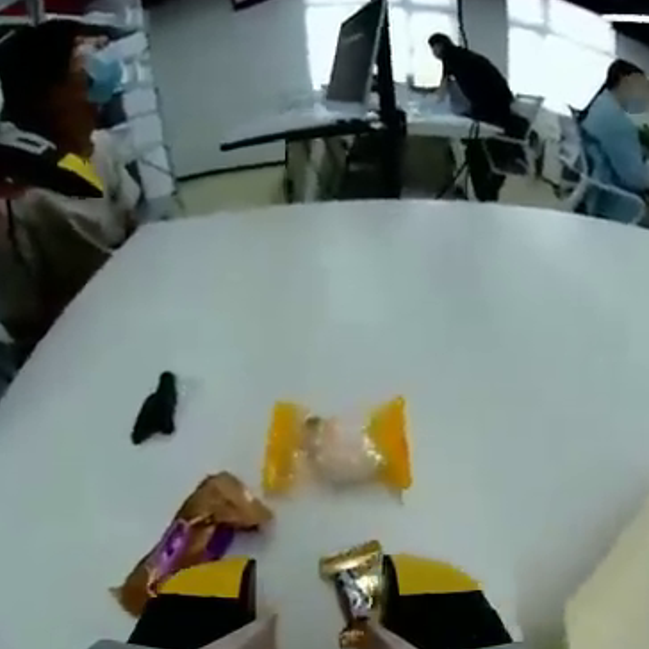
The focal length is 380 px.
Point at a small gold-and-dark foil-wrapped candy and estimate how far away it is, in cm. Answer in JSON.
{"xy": [352, 569], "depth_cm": 14.4}
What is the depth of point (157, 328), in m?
0.289
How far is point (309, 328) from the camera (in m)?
0.269
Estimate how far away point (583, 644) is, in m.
0.102
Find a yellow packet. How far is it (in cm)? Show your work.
Position in the image: (343, 450)
Opposite edges: (265, 446), (406, 443)
Span in pixels = √((406 − 265)² + (446 − 443)²) = 141 px
Real span ≈ 7.0 cm
Depth = focal length × real span ÷ span in pixels = 380 × 7.0 ÷ 141 = 18.9 cm
